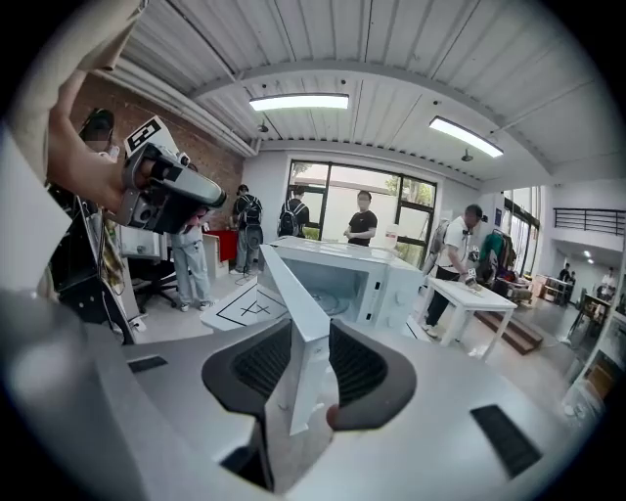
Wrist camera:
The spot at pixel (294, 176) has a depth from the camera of 302 cm.
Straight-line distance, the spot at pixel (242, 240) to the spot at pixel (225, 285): 85 cm.
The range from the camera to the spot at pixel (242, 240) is 246 cm.
